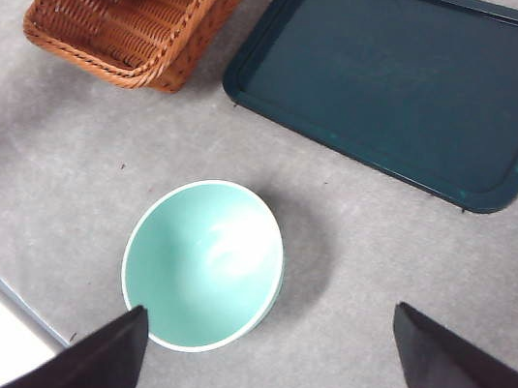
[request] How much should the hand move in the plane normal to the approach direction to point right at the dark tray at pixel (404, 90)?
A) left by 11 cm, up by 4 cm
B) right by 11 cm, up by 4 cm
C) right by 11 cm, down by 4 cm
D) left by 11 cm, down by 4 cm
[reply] B)
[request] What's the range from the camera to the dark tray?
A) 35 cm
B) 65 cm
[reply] A)
